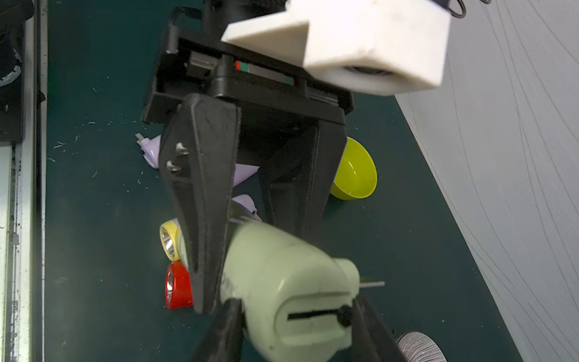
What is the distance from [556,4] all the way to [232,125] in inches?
27.01

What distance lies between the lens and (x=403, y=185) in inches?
26.55

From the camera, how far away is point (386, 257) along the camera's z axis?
56.9 centimetres

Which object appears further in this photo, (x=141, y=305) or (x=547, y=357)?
(x=547, y=357)

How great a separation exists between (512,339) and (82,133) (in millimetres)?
855

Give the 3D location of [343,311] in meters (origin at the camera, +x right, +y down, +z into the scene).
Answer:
(0.017, 0.037, 0.099)

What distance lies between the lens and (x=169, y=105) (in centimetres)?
13.1

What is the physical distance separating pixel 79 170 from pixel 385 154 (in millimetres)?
577

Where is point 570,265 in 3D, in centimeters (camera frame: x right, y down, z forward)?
(51.0, 14.1, 55.5)

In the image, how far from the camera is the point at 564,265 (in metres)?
0.563

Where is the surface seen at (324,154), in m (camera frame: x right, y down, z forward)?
(0.018, -0.013, 0.146)

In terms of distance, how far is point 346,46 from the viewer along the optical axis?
0.069 metres

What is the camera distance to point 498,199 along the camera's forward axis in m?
0.634

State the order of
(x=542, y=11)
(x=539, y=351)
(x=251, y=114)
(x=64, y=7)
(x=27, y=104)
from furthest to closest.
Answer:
(x=539, y=351), (x=542, y=11), (x=64, y=7), (x=27, y=104), (x=251, y=114)

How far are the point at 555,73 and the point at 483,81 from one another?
0.392ft

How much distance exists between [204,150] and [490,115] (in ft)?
2.269

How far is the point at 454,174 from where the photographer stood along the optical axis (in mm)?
699

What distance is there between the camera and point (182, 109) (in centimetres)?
11.6

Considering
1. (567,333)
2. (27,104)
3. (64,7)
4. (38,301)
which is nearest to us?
(38,301)

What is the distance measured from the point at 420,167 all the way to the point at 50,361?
2.360 ft

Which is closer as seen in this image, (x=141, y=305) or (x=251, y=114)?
(x=251, y=114)

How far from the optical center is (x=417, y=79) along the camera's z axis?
0.075m

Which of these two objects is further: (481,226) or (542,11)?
(481,226)
